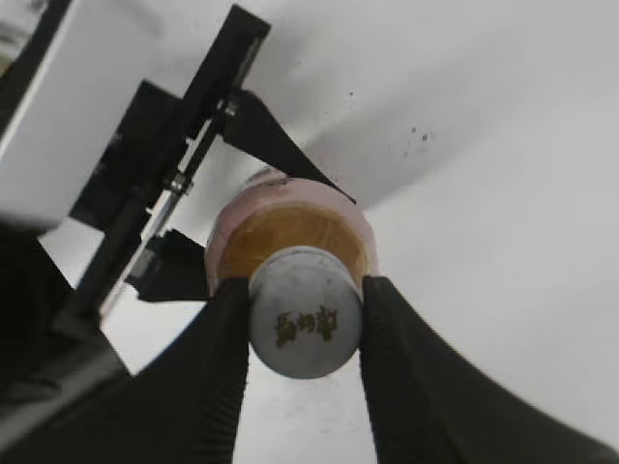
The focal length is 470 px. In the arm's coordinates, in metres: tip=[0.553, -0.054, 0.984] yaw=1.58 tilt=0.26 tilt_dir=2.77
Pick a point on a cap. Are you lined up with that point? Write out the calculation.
Cap: pixel (305, 324)
Spot straight below the gripper: (307, 313)
Offset right in the image ≈ -0.002 m
Offset up in the image ≈ 0.002 m
Image right, in the arm's axes = (cos(yaw), sin(yaw)) = (cos(1.58), sin(1.58)) = (-0.009, 1.000)
Image up, in the arm's axes = (-sin(yaw), cos(yaw)) = (-1.000, -0.009)
Move = offset right · image right + offset up · image up = -0.002 · (-0.009, 1.000) + 0.002 · (-1.000, -0.009) = (-0.002, -0.002) m
Target = tip + move = (0.553, -0.054) + (-0.002, -0.002) = (0.551, -0.056) m
Length of the move = √((-0.002)² + (-0.002)²) = 0.003 m
Lined up (within 0.02 m)? 0.003 < 0.02, so yes
